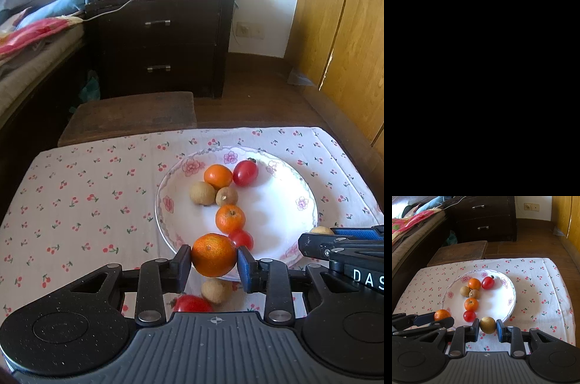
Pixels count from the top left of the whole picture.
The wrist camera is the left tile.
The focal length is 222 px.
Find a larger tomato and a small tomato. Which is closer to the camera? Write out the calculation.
Larger tomato: pixel (245, 173), depth ~ 27.6 cm
Small tomato: pixel (241, 238), depth ~ 21.8 cm
Comparison: 21.8 < 27.6
Closer: small tomato
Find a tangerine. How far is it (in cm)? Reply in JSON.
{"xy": [213, 254], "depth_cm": 14.1}
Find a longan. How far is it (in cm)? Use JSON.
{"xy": [216, 290], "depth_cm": 19.1}
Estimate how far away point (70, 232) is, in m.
0.234
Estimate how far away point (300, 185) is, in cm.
26.6
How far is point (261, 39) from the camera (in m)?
1.033
